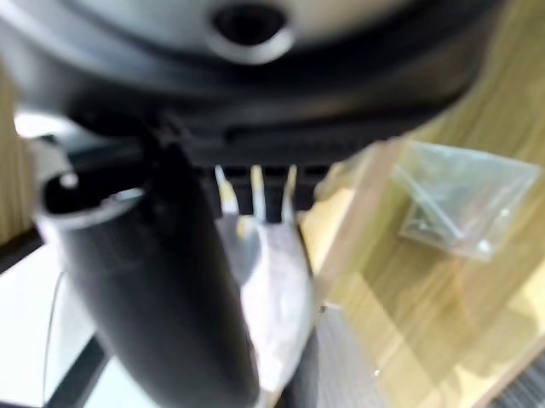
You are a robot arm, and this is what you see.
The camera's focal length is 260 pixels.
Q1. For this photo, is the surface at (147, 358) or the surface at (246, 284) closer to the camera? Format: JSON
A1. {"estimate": "surface at (147, 358)"}

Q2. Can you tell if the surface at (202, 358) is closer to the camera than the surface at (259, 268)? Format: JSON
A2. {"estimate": true}

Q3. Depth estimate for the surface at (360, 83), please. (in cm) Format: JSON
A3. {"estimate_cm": 4.7}

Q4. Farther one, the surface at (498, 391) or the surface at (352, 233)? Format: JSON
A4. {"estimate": "surface at (498, 391)"}

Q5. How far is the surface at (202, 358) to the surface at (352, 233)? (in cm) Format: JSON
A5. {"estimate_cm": 8.1}

